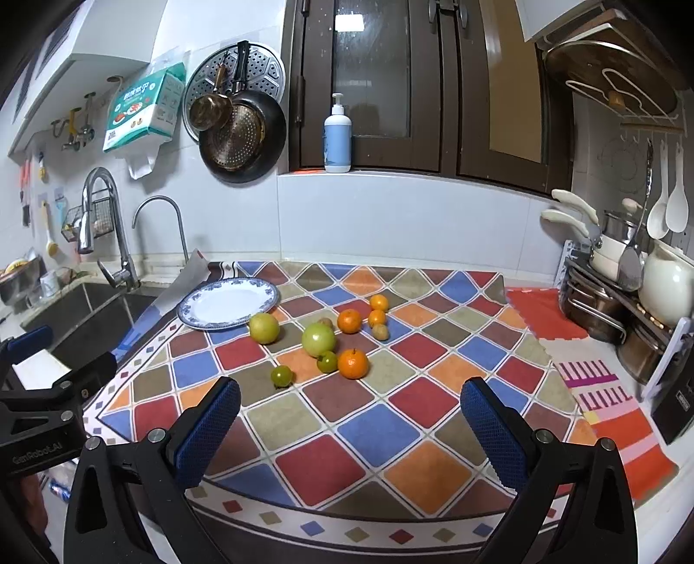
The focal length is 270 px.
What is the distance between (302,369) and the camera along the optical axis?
0.358m

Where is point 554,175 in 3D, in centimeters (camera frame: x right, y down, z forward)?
(54.3, -32.6, 50.2)

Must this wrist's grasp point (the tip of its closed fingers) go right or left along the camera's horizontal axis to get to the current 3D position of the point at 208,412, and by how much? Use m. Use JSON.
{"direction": "left", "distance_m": 0.051}

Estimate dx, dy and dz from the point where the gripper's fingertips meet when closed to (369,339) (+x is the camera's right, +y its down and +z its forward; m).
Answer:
(0.028, 0.029, 0.298)

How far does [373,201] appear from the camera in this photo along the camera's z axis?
1.797ft

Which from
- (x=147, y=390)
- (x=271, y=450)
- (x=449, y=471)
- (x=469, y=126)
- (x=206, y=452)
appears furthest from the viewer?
(x=469, y=126)

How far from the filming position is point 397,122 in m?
0.525

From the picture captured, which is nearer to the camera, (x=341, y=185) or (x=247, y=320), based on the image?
(x=247, y=320)

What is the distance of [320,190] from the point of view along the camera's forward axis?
21.58 inches

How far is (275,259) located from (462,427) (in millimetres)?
535

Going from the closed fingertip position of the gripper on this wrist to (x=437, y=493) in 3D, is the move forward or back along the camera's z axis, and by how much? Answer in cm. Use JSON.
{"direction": "forward", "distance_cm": 6.7}

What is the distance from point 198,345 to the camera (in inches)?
15.37

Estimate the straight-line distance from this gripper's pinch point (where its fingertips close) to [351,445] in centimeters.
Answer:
17.1

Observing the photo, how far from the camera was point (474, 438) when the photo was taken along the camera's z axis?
0.823ft

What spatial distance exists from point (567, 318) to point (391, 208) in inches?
19.34

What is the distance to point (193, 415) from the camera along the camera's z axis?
7.4 cm

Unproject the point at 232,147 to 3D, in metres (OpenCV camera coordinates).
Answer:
(-0.257, -0.327, 0.472)

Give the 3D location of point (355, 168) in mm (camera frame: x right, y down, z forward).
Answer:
(10, -304, 574)

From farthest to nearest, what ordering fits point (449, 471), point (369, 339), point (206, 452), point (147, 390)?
point (369, 339) → point (147, 390) → point (449, 471) → point (206, 452)

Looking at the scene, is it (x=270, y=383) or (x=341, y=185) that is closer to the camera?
(x=270, y=383)

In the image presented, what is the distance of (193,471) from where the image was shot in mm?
61

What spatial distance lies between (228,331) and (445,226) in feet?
1.609

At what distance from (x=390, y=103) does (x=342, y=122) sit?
0.472ft

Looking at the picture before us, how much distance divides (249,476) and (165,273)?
0.694m

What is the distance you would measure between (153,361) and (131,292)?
0.445m

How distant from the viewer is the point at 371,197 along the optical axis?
544 millimetres

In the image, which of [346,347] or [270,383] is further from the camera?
[346,347]
